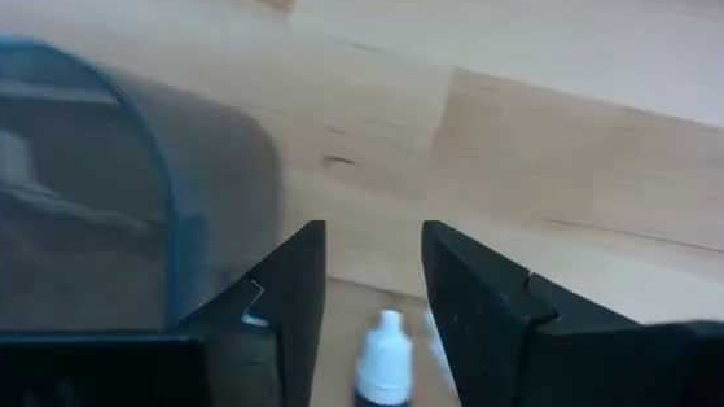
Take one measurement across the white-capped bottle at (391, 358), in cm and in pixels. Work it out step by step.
Real span ≈ 1.8 cm
Endpoints: (359, 358), (412, 358)
Span in pixels = 412 - 359 = 53 px
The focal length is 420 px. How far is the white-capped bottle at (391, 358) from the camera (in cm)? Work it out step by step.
Depth = focal length · real span / span in pixels = 420 · 1.8 / 53 = 14.3 cm
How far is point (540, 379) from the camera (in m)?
0.06
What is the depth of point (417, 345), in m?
0.14
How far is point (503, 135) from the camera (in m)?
0.13
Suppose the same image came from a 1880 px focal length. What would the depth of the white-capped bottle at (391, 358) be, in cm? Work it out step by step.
Depth = focal length · real span / span in pixels = 1880 · 1.8 / 53 = 63.8 cm
